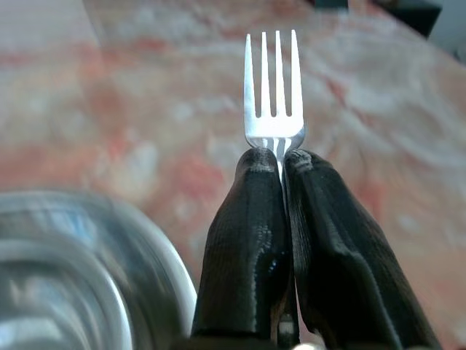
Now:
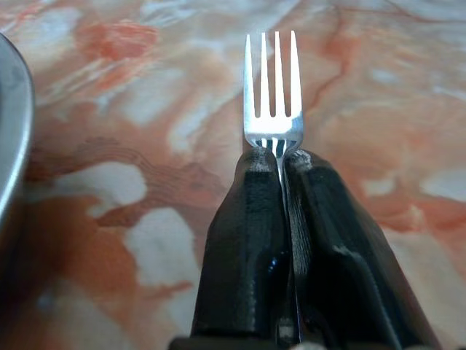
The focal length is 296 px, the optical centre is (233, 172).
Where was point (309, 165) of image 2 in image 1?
on the gripper
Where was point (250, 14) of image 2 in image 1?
hidden
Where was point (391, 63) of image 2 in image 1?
[422, 216]
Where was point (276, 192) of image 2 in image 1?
on the gripper
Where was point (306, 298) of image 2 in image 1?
on the gripper
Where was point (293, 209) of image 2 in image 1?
on the gripper
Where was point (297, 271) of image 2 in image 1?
on the gripper
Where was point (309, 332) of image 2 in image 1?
on the gripper
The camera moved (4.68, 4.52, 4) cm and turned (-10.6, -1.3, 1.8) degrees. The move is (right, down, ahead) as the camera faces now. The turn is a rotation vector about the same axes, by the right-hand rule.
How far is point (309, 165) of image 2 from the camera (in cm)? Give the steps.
In image 1: it moves with the camera, so can't triangulate
Estimated depth ≈ 7.9 cm
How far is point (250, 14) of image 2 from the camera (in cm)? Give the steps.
In image 1: hidden, so can't triangulate
Estimated depth ≈ 18.5 cm
